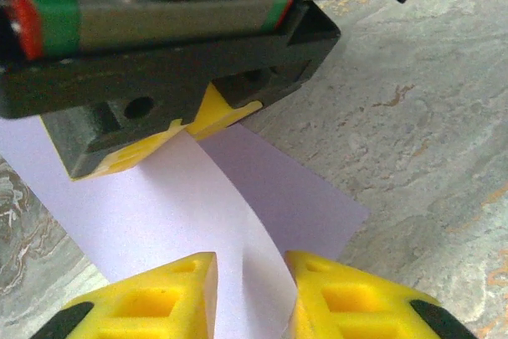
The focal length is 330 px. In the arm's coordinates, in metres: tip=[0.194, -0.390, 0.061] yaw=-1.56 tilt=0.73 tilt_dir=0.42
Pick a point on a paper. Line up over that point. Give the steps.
Paper: at (308, 216)
Where the gripper would land: (284, 254)
Offset right in the image ≈ 0.010 m
Offset up in the image ≈ 0.015 m
Image right, in the arm's axes = (cos(yaw), sin(yaw)) = (cos(-1.56), sin(-1.56)) = (0.011, -1.000)
Image up, in the arm's axes = (-sin(yaw), cos(yaw)) = (1.000, 0.011)
Move = offset right · image right + offset up · image up = 0.010 · (0.011, -1.000) + 0.015 · (1.000, 0.011) = (0.015, -0.010) m
New position = tip + move = (0.194, -0.390) + (0.015, -0.010) = (0.209, -0.400) m
Distance to move = √(0.015² + (-0.010)²) = 0.018 m
Lined up already (within 0.02 m)? 0.018 < 0.02, so yes
